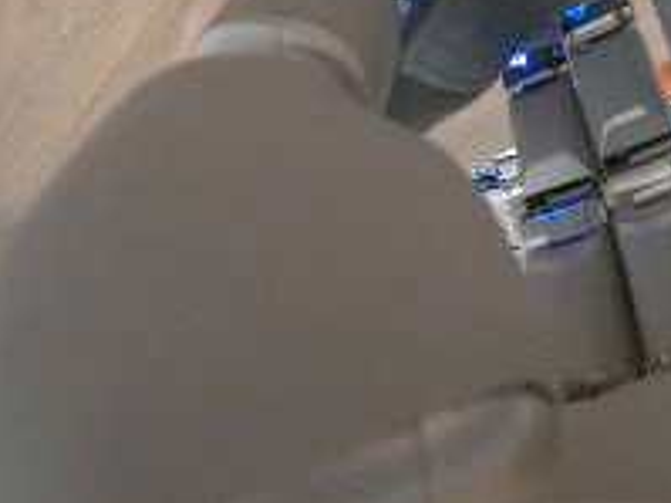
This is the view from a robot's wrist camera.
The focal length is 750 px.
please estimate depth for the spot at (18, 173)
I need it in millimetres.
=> 489
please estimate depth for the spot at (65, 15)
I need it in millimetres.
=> 333
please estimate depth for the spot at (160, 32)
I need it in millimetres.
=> 358
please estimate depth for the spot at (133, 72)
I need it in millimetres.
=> 392
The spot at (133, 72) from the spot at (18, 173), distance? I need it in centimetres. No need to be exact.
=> 13
